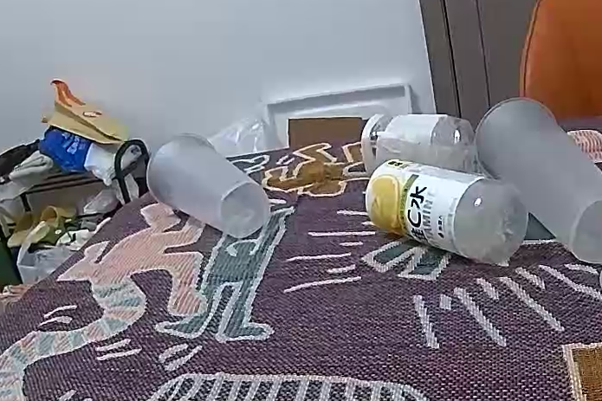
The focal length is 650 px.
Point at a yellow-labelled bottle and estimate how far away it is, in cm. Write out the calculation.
Pixel: (442, 210)
Opposite edges: (434, 247), (458, 170)
Apparent size = sqrt((458 - 434)**2 + (247 - 170)**2) = 81 px
Actual size ~ 6.0 cm
Depth = focal length * actual size / apparent size = 650 * 6.0 / 81 = 48.1 cm
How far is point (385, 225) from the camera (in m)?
0.521
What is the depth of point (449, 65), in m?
1.854
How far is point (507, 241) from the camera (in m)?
0.452
